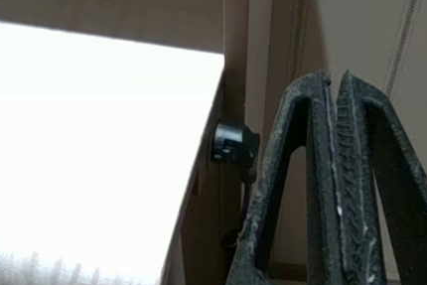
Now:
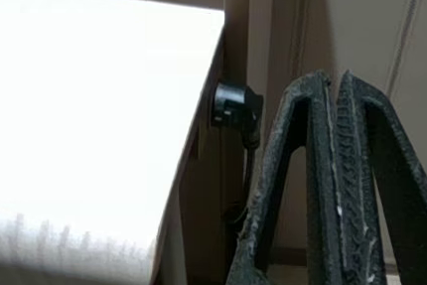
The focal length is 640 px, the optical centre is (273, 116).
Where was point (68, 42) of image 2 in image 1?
[78, 85]
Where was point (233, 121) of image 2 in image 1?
[232, 158]
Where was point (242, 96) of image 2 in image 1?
[240, 135]
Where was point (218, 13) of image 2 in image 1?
[219, 55]
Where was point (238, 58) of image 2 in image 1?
[237, 98]
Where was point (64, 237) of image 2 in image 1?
[75, 274]
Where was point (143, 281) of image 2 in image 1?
out of view
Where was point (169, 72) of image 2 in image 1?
[172, 116]
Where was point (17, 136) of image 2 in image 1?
[32, 178]
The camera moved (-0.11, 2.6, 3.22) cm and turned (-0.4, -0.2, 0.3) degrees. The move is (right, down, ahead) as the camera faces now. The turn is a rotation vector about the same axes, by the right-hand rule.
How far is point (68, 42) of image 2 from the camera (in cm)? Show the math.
Match in image 1: (78, 85)
Lens distortion: small
With the camera's turn undone = (78, 85) rotated by (0.4, 0.2, -0.3) degrees = (80, 82)
Parallax in y = 82 - 42 = 40 px
Pixels from centre = 82 - 116 = -34 px
Depth = (focal length * move down - pixels from centre * move ahead) / parallax = (640 * 2.6 - (-34) * 3.22) / 40 = (1664 - (-109.48)) / 40 = 1773.48 / 40 = 44.3 cm
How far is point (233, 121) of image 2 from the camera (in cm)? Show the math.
Match in image 1: (232, 158)
Lens distortion: small
With the camera's turn undone = (232, 158) rotated by (0.4, 0.2, -0.3) degrees = (234, 154)
Parallax in y = 154 - 121 = 33 px
Pixels from centre = 154 - 116 = 38 px
Depth = (focal length * move down - pixels from centre * move ahead) / parallax = (640 * 2.6 - 38 * 3.22) / 33 = (1664 - 122.36) / 33 = 1541.64 / 33 = 46.7 cm
